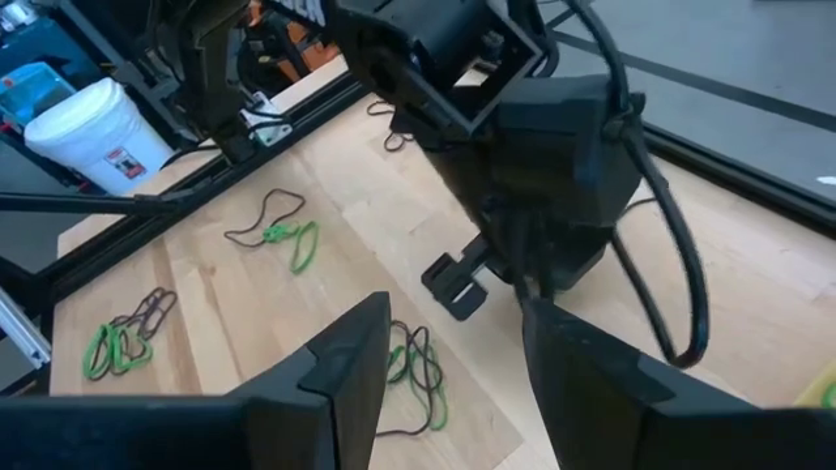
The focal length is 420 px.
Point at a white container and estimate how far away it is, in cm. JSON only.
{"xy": [94, 135], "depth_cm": 191.5}
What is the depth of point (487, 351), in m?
0.378
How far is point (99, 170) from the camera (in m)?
2.032
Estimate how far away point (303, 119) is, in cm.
69.7
